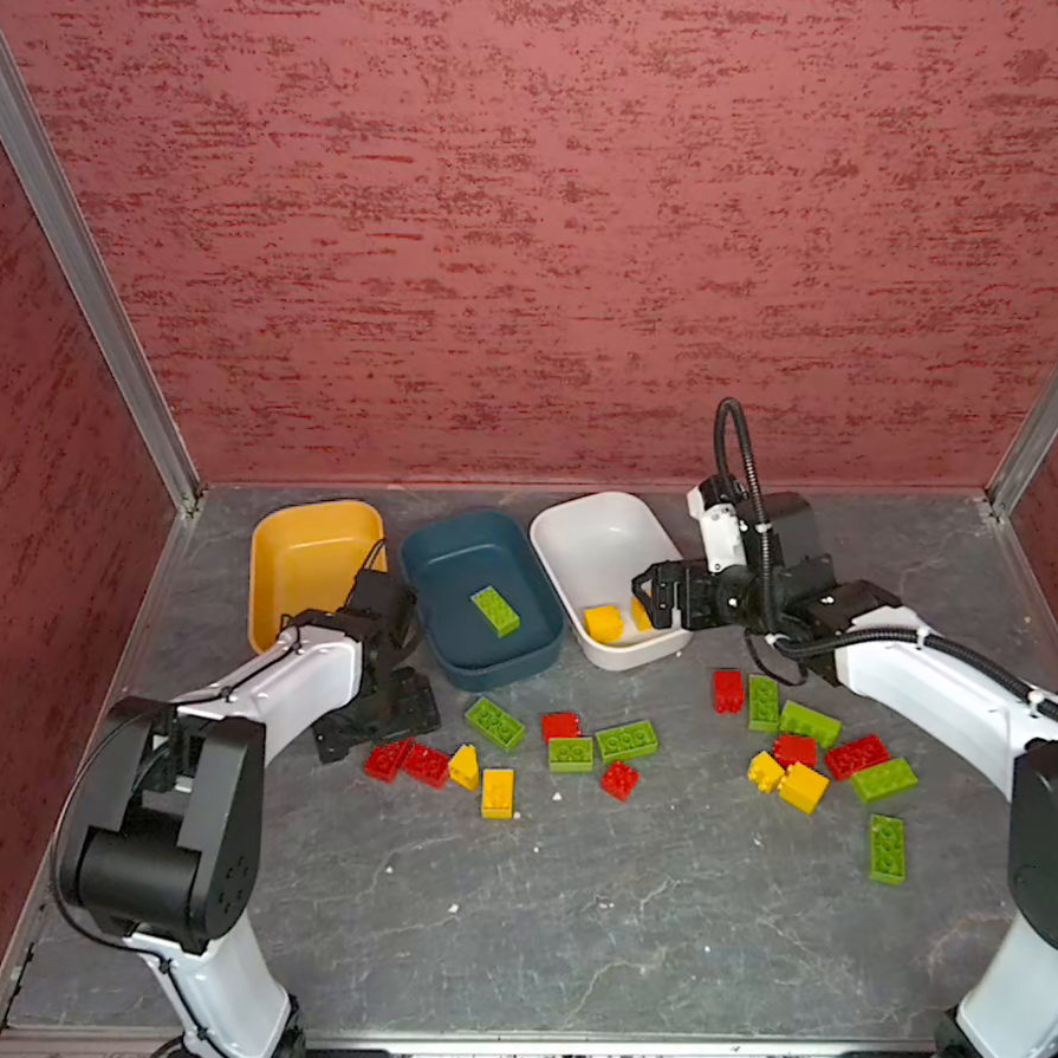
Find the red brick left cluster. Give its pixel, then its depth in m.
(427, 767), 0.946 m
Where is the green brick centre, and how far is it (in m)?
(637, 739), 0.965 m
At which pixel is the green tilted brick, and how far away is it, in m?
(485, 714), 0.985 m
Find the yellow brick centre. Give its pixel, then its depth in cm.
(603, 623), 105.6 cm
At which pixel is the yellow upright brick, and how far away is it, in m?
(498, 786), 0.940 m
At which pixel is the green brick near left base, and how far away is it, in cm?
(504, 621), 107.3 cm
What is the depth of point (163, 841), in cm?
48.9
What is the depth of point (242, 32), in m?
0.81
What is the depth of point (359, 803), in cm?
93.3
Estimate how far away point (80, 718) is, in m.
1.02
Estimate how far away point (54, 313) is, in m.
0.96
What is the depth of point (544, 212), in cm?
94.2
